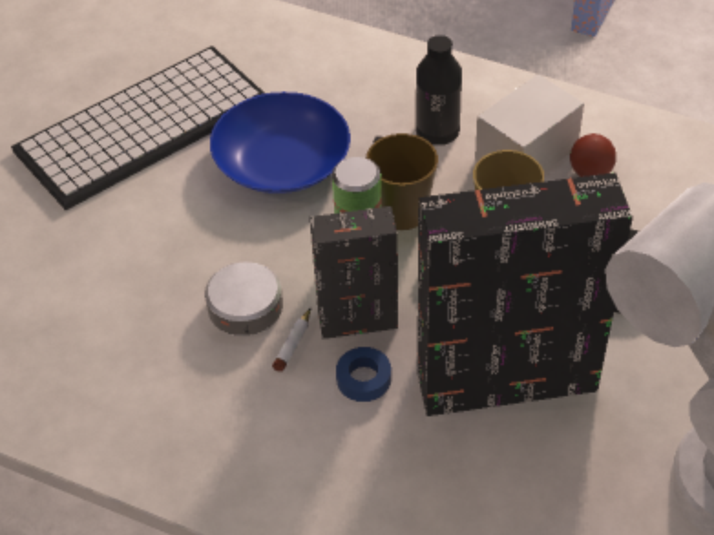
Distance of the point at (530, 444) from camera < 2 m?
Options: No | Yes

Yes

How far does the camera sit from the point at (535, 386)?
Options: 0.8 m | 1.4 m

1.4 m

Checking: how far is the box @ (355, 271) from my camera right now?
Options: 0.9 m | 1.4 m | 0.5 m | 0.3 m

1.4 m

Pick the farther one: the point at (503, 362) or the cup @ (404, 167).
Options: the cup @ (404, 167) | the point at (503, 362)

the cup @ (404, 167)

